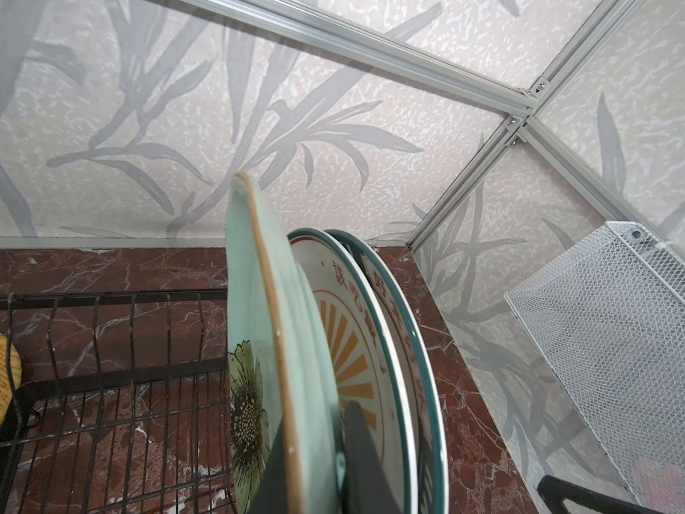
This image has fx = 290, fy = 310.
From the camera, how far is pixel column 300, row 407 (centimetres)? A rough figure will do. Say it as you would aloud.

Seven centimetres.

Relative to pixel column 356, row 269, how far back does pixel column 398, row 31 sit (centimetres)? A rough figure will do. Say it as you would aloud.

Twenty-seven centimetres.

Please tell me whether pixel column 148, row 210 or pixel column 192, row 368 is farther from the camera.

Pixel column 148, row 210.

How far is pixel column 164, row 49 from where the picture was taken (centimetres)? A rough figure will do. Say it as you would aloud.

Thirty-three centimetres.

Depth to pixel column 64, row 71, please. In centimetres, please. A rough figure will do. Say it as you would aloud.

Thirty-one centimetres.

